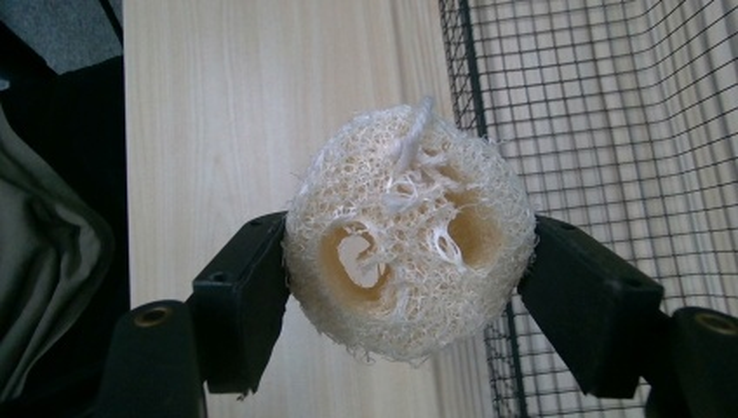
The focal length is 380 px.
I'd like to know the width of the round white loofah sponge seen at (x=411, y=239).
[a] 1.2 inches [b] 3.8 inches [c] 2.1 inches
c
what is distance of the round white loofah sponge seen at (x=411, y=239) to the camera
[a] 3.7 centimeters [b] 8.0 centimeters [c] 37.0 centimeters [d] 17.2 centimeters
b
